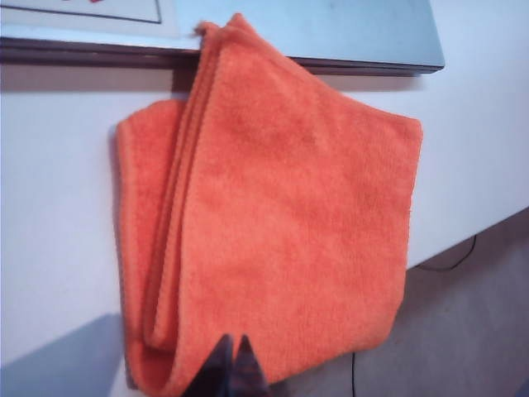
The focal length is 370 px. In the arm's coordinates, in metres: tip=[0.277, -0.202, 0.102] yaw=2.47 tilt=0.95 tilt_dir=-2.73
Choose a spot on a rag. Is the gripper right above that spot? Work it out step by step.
Rag: pixel (281, 215)
Spot straight below the gripper: (158, 336)
Gap right in the image ≈ 0.059 m
Gap up in the image ≈ 0.058 m
Image right, in the arm's axes = (cos(yaw), sin(yaw)) = (cos(2.47), sin(2.47)) = (-0.783, 0.622)
Image up, in the arm's axes = (-sin(yaw), cos(yaw)) = (-0.622, -0.783)
Move = gap right * image right + gap up * image up = 0.059 * (-0.783, 0.622) + 0.058 * (-0.622, -0.783) = (-0.082, -0.009) m
New position = tip + move = (0.277, -0.202) + (-0.082, -0.009) = (0.195, -0.211) m
Distance to move = sqrt((-0.082)^2 + (-0.009)^2) = 0.082 m
Lined up (within 0.02 m)? 0.082 >= 0.02, so no
